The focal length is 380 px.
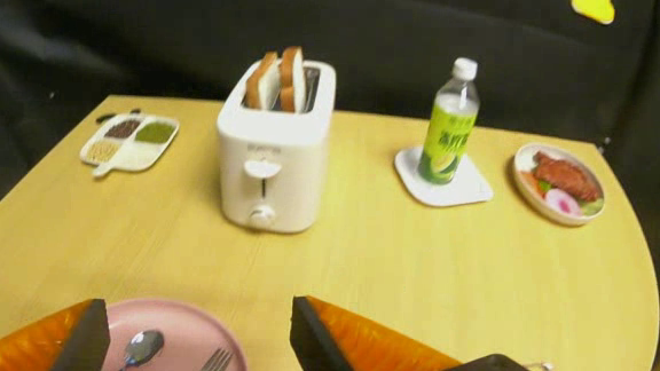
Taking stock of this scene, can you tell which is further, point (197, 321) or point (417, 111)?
point (417, 111)

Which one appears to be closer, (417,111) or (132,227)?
(132,227)

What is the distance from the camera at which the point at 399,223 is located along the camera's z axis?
511 millimetres

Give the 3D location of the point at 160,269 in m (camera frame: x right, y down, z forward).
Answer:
(-0.194, 0.119, 0.403)

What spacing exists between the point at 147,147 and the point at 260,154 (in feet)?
1.05

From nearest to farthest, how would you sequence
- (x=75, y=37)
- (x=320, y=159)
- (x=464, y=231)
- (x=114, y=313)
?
(x=114, y=313) < (x=320, y=159) < (x=464, y=231) < (x=75, y=37)

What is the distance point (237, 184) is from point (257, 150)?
64mm

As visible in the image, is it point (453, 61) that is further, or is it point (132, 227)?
point (453, 61)

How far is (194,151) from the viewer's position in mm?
617

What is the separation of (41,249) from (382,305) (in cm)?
44.0

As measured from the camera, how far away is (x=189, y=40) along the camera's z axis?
0.67m

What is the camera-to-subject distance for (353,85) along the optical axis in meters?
0.74

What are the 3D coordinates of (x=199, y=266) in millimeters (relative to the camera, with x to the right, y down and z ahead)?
(-149, 112, 418)

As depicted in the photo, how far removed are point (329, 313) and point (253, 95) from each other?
1.147 ft

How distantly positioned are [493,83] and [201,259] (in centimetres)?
67.6

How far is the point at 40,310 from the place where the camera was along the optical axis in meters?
0.31

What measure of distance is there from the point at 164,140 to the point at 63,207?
0.768ft

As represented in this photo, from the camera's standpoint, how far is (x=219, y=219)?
48.8 centimetres

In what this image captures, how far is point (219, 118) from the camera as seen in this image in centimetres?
40.3

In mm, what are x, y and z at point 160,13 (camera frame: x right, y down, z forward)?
(-316, -403, 624)

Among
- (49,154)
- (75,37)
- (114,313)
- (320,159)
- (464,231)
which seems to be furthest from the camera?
(75,37)

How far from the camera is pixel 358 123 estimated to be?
745 millimetres

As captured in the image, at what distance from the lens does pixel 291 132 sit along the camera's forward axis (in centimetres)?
39.1
